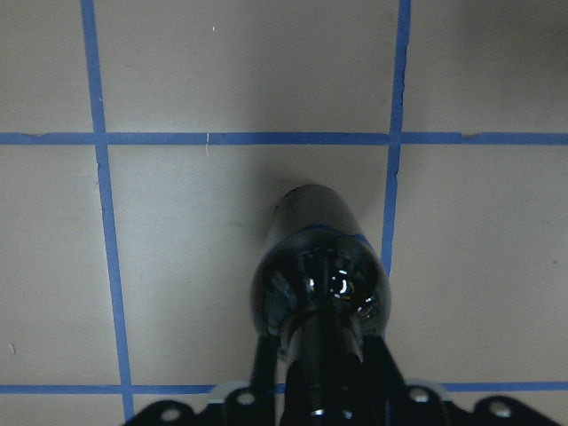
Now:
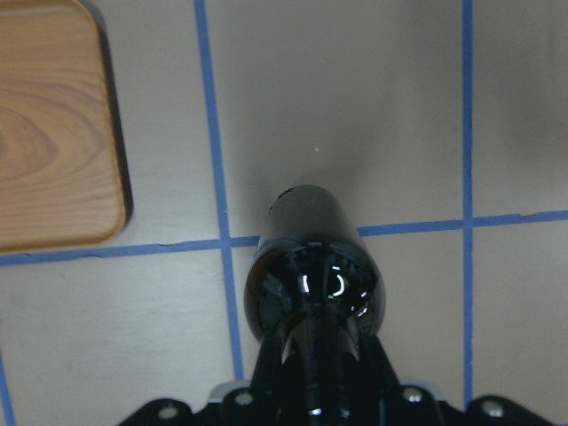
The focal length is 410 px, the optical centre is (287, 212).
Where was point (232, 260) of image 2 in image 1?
[108, 160]
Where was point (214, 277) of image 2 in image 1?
[87, 179]
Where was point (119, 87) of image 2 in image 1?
out of view
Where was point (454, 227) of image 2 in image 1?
[378, 142]
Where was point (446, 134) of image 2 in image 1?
[376, 22]
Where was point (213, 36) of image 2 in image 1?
out of view
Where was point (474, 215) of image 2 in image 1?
[403, 129]
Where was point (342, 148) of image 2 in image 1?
[244, 29]
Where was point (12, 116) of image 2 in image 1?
out of view
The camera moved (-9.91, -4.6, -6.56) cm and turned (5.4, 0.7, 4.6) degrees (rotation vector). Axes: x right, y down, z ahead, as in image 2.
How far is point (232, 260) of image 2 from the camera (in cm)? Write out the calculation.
Same point in image 1: (108, 160)
Lens distortion: small
Corrected for the turn = (108, 160) rotated by (-5.4, -0.7, -4.6) degrees = (101, 213)
Disparity in x = 101 - 232 = -131 px
Pixels from centre = 101 - 287 = -186 px
Depth = (focal length * move right - pixels from centre * move ahead) / disparity = (410 * (-9.91) - (-186) * (-6.56)) / (-131) = (-4063.1 - 1220.16) / (-131) = -5283.26 / (-131) = 40.3 cm
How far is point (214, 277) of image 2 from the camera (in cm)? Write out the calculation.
Same point in image 1: (87, 179)
Lens distortion: small
Corrected for the turn = (87, 179) rotated by (-5.4, -0.7, -4.6) degrees = (81, 234)
Disparity in x = 81 - 214 = -133 px
Pixels from centre = 81 - 287 = -206 px
Depth = (focal length * move right - pixels from centre * move ahead) / disparity = (410 * (-9.91) - (-206) * (-6.56)) / (-133) = (-4063.1 - 1351.36) / (-133) = -5414.46 / (-133) = 40.7 cm
